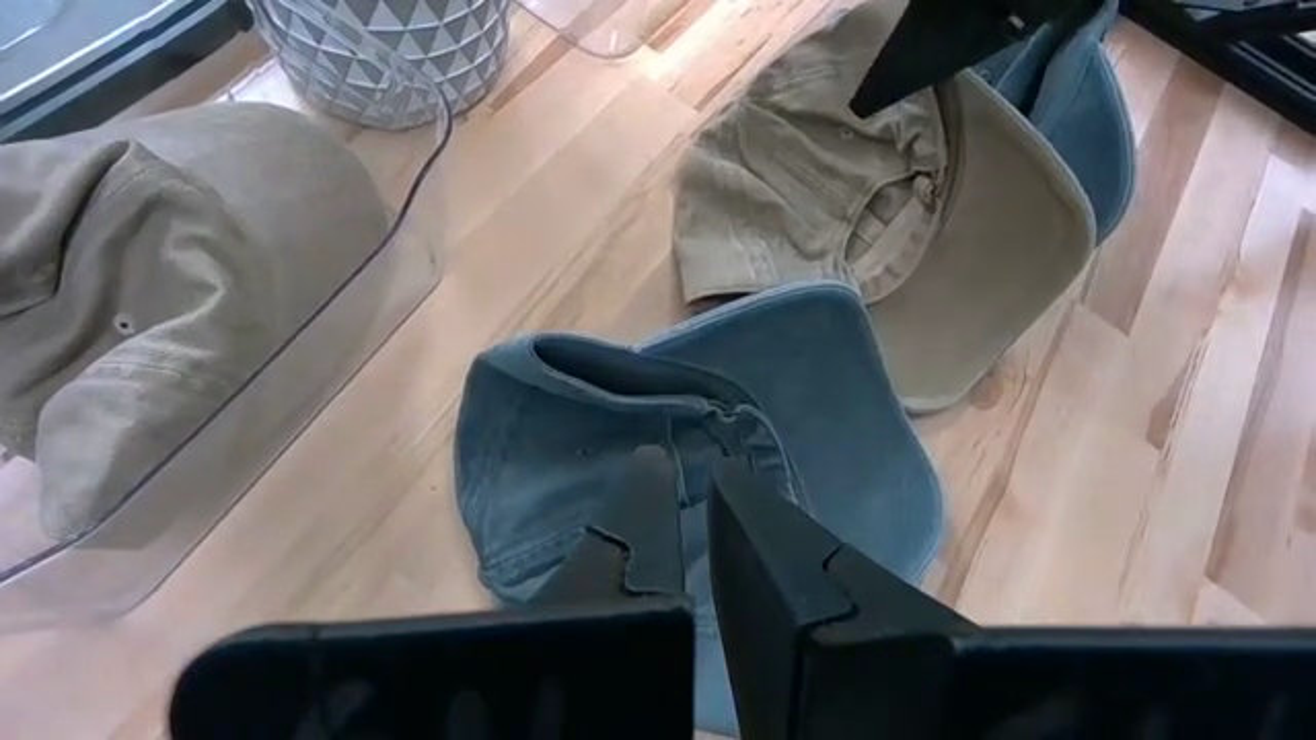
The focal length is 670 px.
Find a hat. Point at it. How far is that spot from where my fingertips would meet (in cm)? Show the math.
Where the fingertips would meet: at (724, 492), depth ≈ 11.0 cm
Hat: at (916, 202), depth ≈ 39.1 cm
Ahead = object depth - fingertip depth = 39.1 - 11.0 = 28.1 cm
Right of the fingertips ≈ 13.9 cm
Down from the fingertips ≈ -12.1 cm
Distance = sqrt(ahead^2 + right^2 + down^2) = sqrt(28.1^2 + 13.9^2 + (-12.1)^2) = 33.6 cm
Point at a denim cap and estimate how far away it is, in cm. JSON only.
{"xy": [761, 383], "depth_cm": 33.4}
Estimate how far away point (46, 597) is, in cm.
27.1
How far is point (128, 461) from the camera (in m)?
0.211
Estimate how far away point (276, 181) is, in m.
0.287
